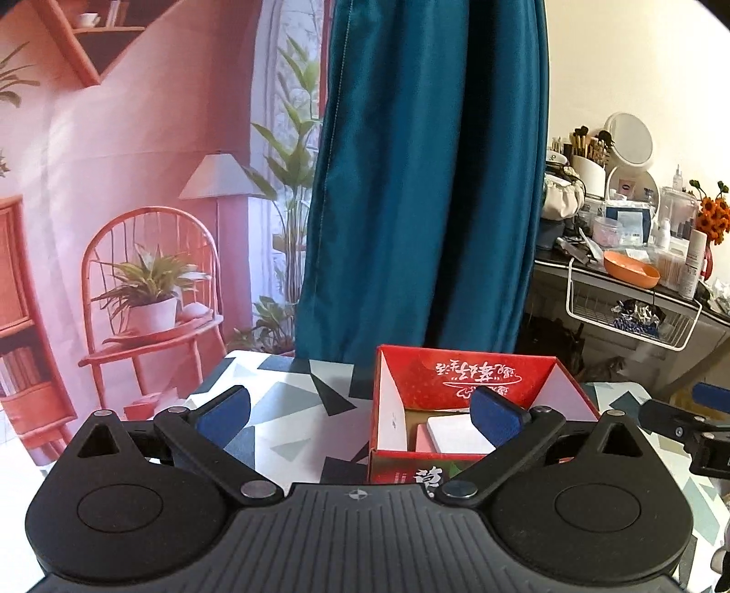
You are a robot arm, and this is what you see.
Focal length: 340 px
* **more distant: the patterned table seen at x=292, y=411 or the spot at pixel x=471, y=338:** The spot at pixel x=471, y=338.
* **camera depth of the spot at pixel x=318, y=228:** 22 in.
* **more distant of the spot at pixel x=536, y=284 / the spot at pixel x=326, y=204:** The spot at pixel x=536, y=284.
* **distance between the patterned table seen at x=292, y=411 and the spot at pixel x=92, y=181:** 27 in.
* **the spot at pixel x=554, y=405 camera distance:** 18 in.
